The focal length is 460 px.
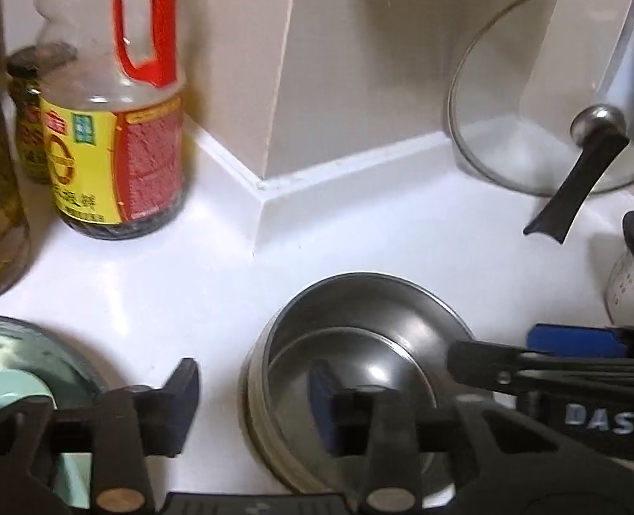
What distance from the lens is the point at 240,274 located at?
13.92 inches

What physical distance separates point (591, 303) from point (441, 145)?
23.9 centimetres

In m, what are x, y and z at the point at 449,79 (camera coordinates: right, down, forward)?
(0.139, -0.179, 0.432)

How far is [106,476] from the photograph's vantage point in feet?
0.205

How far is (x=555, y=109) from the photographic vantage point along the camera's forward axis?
57.7cm

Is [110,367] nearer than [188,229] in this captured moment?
Yes

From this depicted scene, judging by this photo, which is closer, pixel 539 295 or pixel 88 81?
pixel 88 81

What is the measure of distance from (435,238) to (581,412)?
315mm

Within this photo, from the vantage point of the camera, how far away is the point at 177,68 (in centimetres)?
28.9

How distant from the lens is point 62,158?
0.288 m

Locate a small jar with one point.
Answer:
(29, 118)

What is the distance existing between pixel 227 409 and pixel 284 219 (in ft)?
0.528

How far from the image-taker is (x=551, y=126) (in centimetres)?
59.2

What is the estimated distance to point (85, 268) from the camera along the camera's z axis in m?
0.321

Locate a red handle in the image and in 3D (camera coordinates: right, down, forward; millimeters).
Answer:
(164, 19), at (-93, -152, 253)

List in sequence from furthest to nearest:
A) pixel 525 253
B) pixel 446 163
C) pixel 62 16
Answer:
1. pixel 446 163
2. pixel 525 253
3. pixel 62 16

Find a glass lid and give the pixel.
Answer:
(577,88)

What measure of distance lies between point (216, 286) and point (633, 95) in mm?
645

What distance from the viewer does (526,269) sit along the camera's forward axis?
44.4 centimetres

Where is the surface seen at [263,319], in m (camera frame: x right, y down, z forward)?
(-0.038, 0.045, 0.326)
